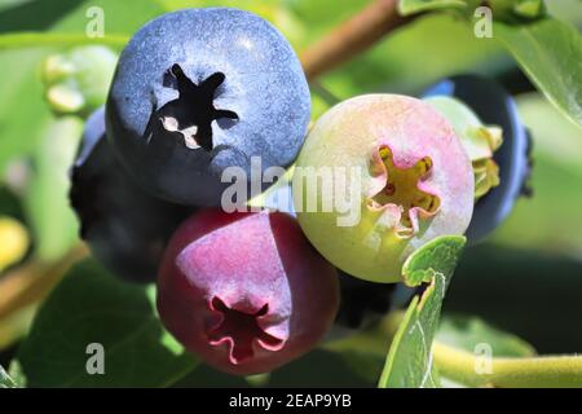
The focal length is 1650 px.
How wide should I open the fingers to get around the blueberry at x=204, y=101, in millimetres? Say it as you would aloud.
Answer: fifteen millimetres
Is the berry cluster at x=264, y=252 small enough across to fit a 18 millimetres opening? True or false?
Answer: false
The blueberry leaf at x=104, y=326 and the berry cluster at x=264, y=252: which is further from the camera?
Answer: the blueberry leaf
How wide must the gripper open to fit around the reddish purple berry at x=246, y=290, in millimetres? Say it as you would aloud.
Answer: fourteen millimetres
